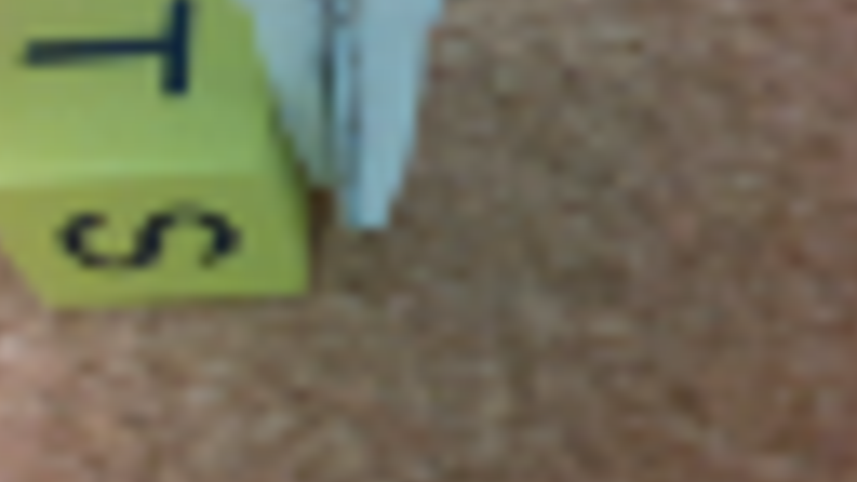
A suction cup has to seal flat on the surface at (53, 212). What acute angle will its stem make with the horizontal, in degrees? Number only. 1
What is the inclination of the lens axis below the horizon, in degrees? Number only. 64
